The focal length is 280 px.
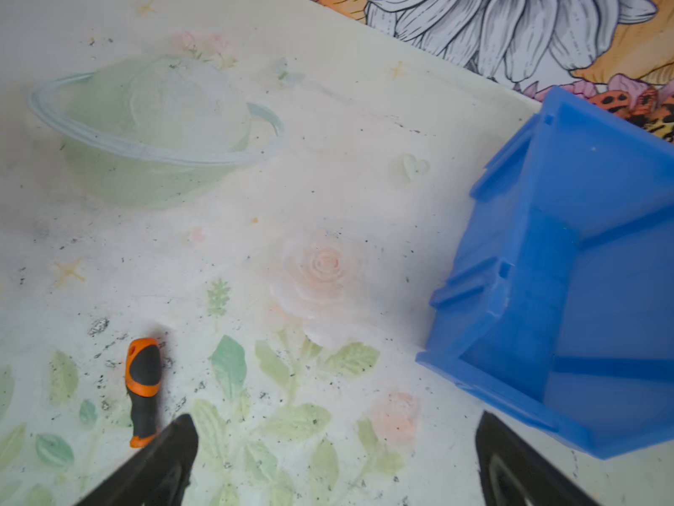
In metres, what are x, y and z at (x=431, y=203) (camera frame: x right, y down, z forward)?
(0.107, -0.051, 0.319)

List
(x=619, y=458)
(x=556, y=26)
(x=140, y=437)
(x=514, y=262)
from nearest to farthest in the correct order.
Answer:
(x=514, y=262) → (x=140, y=437) → (x=619, y=458) → (x=556, y=26)

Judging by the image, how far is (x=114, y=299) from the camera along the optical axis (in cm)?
25.9

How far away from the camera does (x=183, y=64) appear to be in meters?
0.334

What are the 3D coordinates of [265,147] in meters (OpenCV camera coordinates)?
(-0.080, -0.109, 0.317)

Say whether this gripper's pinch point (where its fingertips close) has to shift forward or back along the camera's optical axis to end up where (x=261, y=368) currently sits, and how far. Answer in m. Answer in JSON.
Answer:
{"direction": "forward", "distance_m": 0.163}

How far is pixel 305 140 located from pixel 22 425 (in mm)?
348

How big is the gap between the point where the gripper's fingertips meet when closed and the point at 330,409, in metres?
0.179

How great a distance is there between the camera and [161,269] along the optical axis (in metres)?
0.270

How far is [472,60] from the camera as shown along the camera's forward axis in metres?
0.387

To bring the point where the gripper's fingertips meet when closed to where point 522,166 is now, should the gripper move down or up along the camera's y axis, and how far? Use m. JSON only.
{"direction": "up", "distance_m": 0.116}

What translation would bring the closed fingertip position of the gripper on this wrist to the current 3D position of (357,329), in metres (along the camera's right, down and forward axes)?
(0.021, 0.018, 0.181)

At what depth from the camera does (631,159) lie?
246 millimetres

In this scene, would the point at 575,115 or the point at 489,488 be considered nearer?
the point at 489,488

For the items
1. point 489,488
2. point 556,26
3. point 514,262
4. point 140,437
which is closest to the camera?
point 489,488

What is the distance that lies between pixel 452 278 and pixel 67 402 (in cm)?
35.6

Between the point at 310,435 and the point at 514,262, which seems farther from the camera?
the point at 310,435

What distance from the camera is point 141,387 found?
226 millimetres

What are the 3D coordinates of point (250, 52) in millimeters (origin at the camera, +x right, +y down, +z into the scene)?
(-105, -227, 349)

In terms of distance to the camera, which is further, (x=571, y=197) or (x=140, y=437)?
(x=571, y=197)

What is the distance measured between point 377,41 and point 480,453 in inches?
16.75

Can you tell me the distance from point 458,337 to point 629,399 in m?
0.128

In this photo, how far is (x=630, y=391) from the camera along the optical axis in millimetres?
201

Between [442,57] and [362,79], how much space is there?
117 mm

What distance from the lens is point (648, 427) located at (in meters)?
0.181

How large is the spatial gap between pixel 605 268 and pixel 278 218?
0.325 m

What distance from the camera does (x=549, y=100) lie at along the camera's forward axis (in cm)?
23.8
